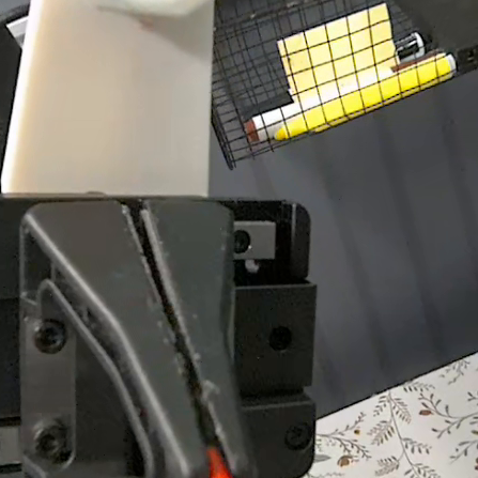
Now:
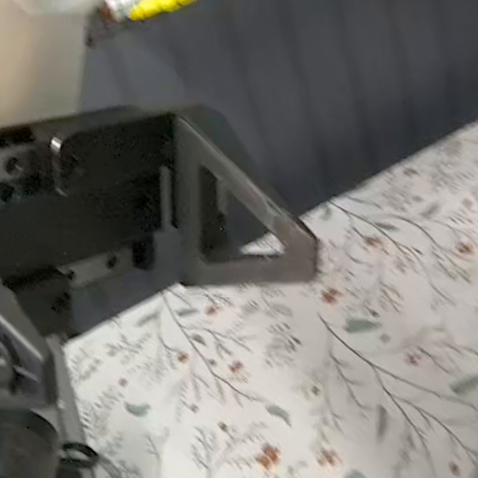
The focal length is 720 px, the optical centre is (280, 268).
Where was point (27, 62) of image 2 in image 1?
moved
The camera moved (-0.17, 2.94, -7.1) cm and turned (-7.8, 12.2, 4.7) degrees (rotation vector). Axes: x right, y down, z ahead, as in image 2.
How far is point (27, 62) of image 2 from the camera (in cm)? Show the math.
Match in image 1: it moved, so can't triangulate
Estimated depth ~ 22.6 cm
